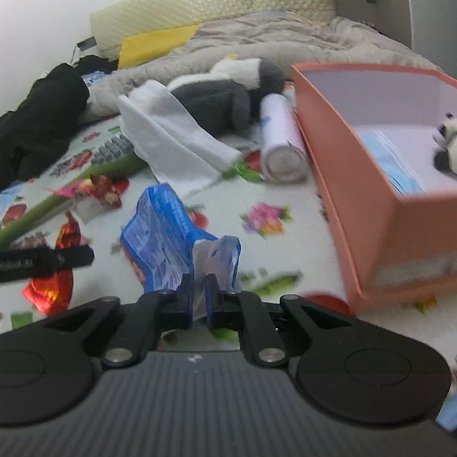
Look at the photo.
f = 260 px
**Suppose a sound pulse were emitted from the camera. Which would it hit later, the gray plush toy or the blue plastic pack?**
the gray plush toy

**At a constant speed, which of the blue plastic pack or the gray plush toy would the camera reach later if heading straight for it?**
the gray plush toy

